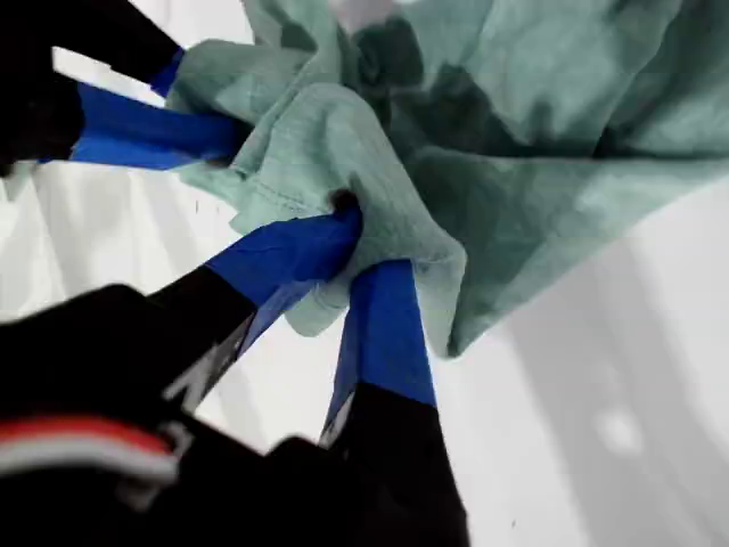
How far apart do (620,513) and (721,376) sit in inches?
2.93

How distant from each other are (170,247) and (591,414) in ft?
1.186

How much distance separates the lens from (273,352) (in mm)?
386

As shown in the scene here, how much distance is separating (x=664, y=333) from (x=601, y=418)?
4.6 centimetres

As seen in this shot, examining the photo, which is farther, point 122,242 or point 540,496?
point 122,242

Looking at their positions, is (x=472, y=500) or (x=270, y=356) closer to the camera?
(x=472, y=500)

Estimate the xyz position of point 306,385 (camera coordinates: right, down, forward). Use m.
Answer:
(-0.035, 0.073, 0.365)

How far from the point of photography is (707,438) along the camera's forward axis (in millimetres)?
216

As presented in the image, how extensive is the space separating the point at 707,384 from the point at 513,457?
0.095 m

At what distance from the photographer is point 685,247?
213mm

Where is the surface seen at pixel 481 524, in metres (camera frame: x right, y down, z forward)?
(0.061, 0.128, 0.286)

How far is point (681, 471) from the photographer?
8.79 inches

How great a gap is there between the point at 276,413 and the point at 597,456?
21.8cm

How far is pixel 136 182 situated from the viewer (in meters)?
0.508

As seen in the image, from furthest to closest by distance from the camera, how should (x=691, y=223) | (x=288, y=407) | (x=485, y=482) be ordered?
1. (x=288, y=407)
2. (x=485, y=482)
3. (x=691, y=223)

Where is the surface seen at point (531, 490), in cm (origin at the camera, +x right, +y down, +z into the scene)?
(8.1, 10.3, 26.7)

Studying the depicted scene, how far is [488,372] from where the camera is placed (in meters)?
0.272

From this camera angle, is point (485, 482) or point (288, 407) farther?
point (288, 407)

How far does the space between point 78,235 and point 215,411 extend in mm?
284

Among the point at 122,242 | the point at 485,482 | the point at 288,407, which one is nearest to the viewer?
the point at 485,482

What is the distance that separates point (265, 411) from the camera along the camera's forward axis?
0.397 meters

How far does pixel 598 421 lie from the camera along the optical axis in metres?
0.241

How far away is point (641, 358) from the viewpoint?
0.227 meters
